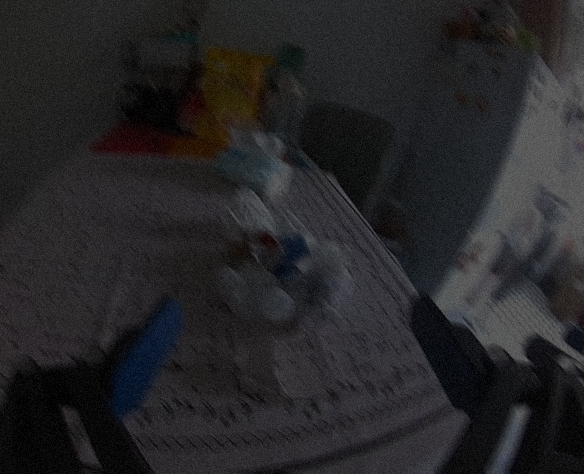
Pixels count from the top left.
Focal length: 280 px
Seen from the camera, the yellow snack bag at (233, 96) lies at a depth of 29.7 inches.
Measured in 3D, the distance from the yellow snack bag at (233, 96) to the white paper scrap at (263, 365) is 29.7 inches.
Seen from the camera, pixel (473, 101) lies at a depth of 38.0 inches.
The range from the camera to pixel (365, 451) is 7.7 inches.
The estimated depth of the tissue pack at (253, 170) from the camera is 21.6 inches.
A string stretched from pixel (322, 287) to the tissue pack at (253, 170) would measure 12.8 inches.
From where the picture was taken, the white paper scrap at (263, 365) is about 9.4 inches away.
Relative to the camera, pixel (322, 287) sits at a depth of 12.2 inches.
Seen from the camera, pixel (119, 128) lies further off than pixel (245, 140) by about 8.3 inches.
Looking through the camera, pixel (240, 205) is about 15.8 inches away.
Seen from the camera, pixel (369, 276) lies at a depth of 16.5 inches.
